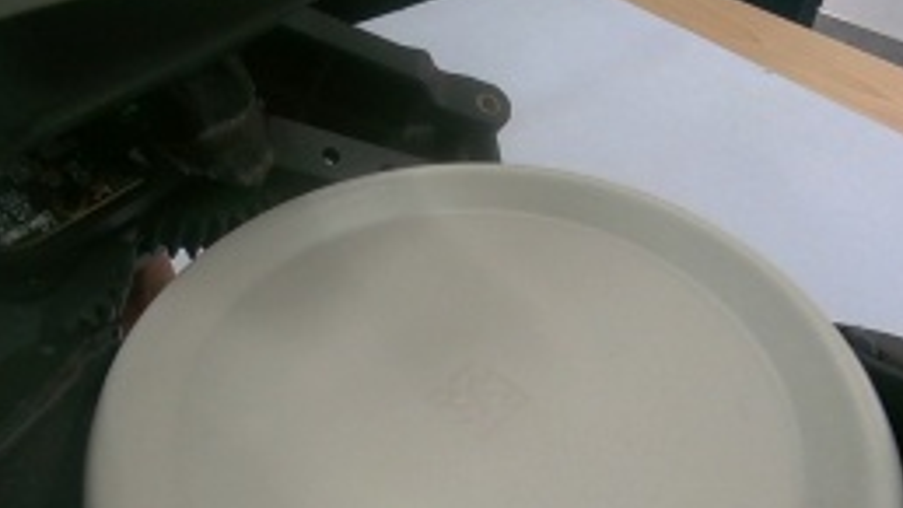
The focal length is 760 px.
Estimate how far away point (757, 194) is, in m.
0.353
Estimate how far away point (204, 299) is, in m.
0.086
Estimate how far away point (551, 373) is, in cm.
7.9
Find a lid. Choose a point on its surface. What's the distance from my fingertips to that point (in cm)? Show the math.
Where the fingertips would meet: at (457, 359), depth ≈ 11.2 cm
Lid: at (495, 499), depth ≈ 6.9 cm
Forward = object depth - fingertip depth = 6.9 - 11.2 = -4.3 cm
Right of the fingertips ≈ 0.0 cm
Down from the fingertips ≈ 1.0 cm
Distance = √(forward² + right² + down²) = √((-4.3)² + 0.0² + 1.0²) = 4.4 cm
